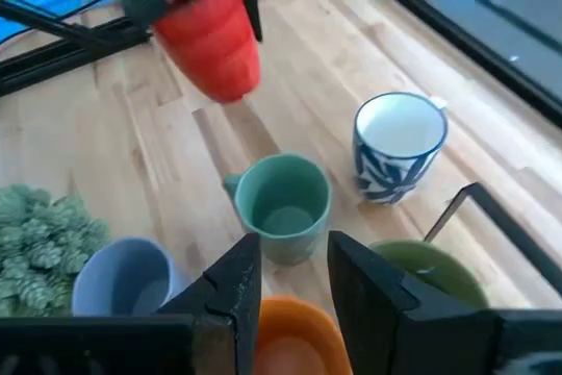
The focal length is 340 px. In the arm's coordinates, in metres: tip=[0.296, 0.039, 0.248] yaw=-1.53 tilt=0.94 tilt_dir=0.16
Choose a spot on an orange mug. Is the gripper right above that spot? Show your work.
Orange mug: pixel (301, 348)
Going straight down, the gripper lands at: (314, 326)
Error right in the image ≈ -0.015 m
Error up in the image ≈ -0.004 m
Image right, in the arm's axes = (cos(yaw), sin(yaw)) = (cos(-1.53), sin(-1.53)) = (0.041, -0.999)
Image up, in the arm's axes = (-sin(yaw), cos(yaw)) = (0.999, 0.041)
Move = error right * image right + error up * image up = -0.015 * (0.041, -0.999) + (-0.004) * (0.999, 0.041) = (-0.005, 0.015) m
Target = tip + move = (0.296, 0.039) + (-0.005, 0.015) = (0.291, 0.054) m
Distance to move = sqrt((-0.005)^2 + 0.015^2) = 0.016 m
Lined up (within 0.02 m)? 0.016 < 0.02, so yes
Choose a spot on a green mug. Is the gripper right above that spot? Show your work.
Green mug: pixel (414, 255)
Going straight down, the gripper lands at: (314, 326)
Error right in the image ≈ 0.075 m
Error up in the image ≈ 0.048 m
Image right, in the arm's axes = (cos(yaw), sin(yaw)) = (cos(-1.53), sin(-1.53)) = (0.041, -0.999)
Image up, in the arm's axes = (-sin(yaw), cos(yaw)) = (0.999, 0.041)
Move = error right * image right + error up * image up = 0.075 * (0.041, -0.999) + 0.048 * (0.999, 0.041) = (0.051, -0.073) m
Target = tip + move = (0.296, 0.039) + (0.051, -0.073) = (0.347, -0.034) m
Distance to move = sqrt(0.051^2 + (-0.073)^2) = 0.089 m
Lined up (within 0.02 m)? 0.089 >= 0.02, so no
